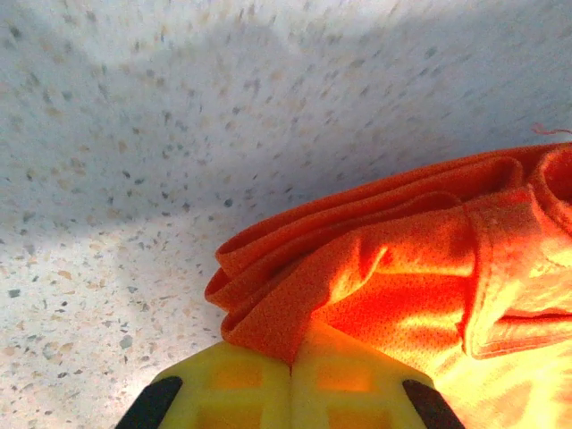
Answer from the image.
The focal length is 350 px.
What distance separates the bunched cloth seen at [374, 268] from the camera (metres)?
Approximately 0.084 metres.

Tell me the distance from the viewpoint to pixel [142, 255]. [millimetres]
122 millimetres from the camera.

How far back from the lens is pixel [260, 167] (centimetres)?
I'd say 13.2 centimetres.

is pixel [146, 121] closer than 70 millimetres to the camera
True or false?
false

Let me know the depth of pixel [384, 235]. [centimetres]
8.5 centimetres, roughly.

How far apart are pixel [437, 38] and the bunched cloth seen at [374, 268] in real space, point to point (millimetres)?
Somewhere around 121 millimetres.

